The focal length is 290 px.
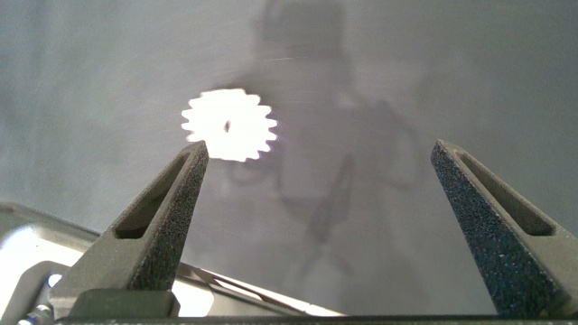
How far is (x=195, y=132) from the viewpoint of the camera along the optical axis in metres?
0.207

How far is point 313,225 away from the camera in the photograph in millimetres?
266

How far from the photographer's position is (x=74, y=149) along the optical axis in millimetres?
240

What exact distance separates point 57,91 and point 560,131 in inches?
14.99

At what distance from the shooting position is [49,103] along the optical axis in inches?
8.81

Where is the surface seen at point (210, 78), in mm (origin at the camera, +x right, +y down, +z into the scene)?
(-59, -61, 211)

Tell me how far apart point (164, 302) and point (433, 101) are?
0.700 ft

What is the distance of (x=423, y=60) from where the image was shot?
201 mm

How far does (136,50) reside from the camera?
0.671 ft

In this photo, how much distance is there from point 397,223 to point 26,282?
16.82 inches

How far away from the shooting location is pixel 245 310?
1.218ft

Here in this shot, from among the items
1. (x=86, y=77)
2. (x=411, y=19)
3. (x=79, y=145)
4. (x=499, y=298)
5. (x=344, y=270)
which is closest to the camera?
(x=499, y=298)

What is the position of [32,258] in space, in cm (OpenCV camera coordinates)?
(-30.6, 11.3, 34.3)

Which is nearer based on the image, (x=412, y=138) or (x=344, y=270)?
(x=412, y=138)

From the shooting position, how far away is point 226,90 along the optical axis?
20.5 cm

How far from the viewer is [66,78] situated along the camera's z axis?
21.5 centimetres

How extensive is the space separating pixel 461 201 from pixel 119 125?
0.779ft

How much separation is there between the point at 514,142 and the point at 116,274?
10.52 inches

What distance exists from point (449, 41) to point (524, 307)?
176 millimetres

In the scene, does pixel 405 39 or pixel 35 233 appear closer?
pixel 405 39

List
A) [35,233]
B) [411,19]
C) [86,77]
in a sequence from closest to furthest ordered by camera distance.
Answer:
[411,19] < [86,77] < [35,233]

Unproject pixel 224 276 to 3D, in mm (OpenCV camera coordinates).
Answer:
(-70, 116, 299)

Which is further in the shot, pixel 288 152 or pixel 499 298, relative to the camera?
pixel 288 152
